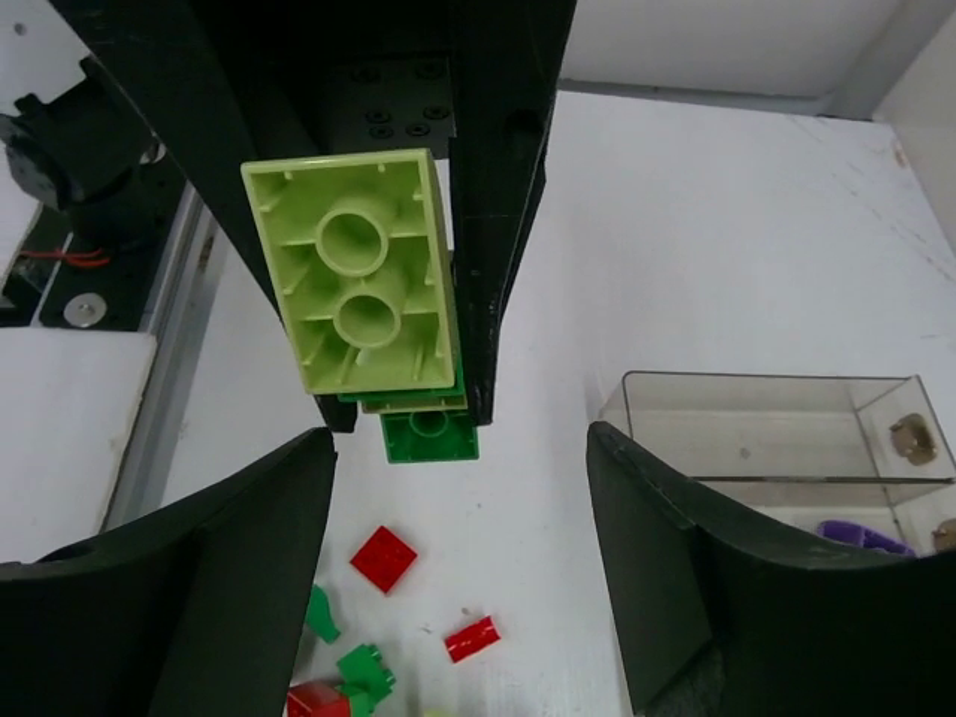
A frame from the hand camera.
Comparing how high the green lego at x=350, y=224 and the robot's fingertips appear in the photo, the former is higher.
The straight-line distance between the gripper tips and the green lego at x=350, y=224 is 2.4 inches.
